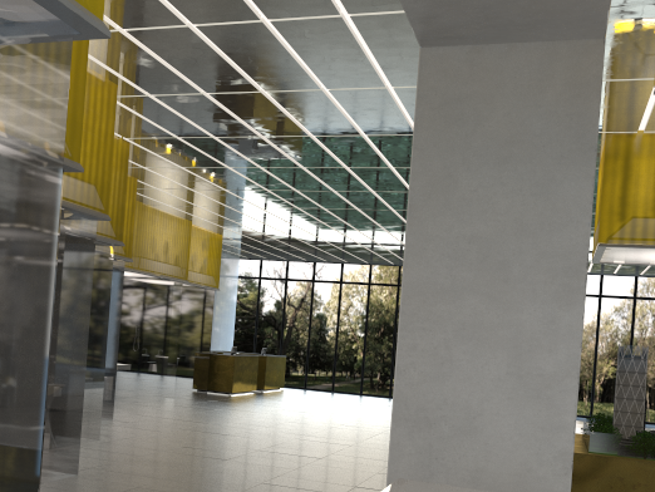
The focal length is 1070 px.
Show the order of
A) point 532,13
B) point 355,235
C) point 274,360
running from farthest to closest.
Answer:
point 274,360, point 355,235, point 532,13

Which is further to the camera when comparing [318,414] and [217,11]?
[318,414]

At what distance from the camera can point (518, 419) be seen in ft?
37.9

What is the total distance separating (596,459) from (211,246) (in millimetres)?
22085

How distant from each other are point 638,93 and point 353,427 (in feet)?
54.3

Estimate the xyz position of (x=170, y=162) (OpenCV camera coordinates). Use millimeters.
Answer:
(-3246, -1841, 23692)

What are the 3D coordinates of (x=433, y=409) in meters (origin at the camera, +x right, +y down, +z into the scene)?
(1.00, 1.65, 11.69)

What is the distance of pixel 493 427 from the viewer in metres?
11.6

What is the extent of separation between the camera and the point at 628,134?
19.4 meters

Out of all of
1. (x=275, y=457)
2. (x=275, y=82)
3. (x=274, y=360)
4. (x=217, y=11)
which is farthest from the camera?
(x=274, y=360)

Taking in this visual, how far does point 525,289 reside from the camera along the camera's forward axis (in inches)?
459

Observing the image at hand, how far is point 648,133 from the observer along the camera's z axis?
1940 centimetres

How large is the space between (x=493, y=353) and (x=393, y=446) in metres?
1.32

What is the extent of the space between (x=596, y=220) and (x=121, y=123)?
838cm

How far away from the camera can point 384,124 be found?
19037 mm

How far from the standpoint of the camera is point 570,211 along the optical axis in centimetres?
1166

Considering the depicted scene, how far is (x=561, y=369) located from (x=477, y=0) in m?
3.59

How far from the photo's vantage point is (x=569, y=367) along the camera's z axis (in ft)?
37.8

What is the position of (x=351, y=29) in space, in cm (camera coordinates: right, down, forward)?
(24, -251, 1349)

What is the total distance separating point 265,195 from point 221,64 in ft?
44.9

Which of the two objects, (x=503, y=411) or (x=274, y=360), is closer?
(x=503, y=411)

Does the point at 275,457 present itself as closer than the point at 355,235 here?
Yes

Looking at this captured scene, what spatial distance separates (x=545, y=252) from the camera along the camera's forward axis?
38.3ft
